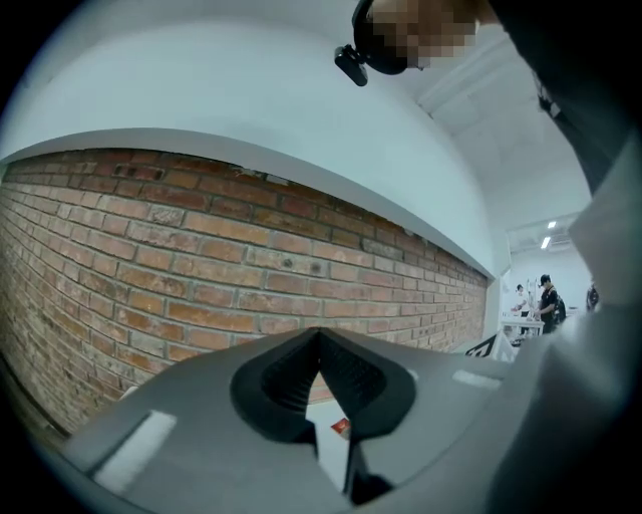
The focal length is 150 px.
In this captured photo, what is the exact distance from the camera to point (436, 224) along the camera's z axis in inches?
21.00

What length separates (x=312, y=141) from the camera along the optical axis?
0.332m

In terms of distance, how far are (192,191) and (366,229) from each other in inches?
22.73

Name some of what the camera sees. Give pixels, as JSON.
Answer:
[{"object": "red packet", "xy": [341, 427]}]

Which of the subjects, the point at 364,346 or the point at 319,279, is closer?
the point at 364,346

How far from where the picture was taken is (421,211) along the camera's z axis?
490 millimetres

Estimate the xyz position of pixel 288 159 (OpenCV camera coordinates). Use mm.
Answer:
(-73, -228, 314)

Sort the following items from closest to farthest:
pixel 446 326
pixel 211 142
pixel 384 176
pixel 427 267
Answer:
pixel 211 142, pixel 384 176, pixel 427 267, pixel 446 326

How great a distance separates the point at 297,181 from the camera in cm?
39.7

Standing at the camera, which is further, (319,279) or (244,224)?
(319,279)

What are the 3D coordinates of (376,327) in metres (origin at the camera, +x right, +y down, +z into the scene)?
(0.214, 0.268, 0.514)

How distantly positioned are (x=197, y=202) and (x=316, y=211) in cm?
35.0

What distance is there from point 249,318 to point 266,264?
0.150m

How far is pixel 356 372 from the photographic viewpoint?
0.221 feet

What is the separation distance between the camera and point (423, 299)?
656 mm

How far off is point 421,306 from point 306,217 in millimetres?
687

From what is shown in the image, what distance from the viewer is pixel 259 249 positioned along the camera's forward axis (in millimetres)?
388

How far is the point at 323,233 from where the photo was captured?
1.544 ft
